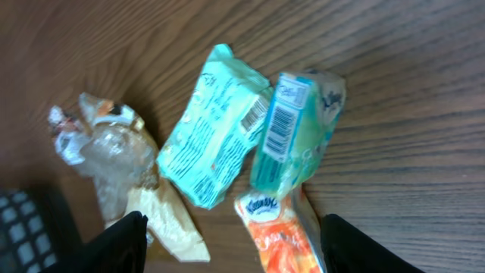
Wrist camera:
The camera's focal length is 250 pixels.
the teal foil packet at (216,133) camera depth = 7.7 in
left/right shift for the teal foil packet at (216,133) = 0.8 in left
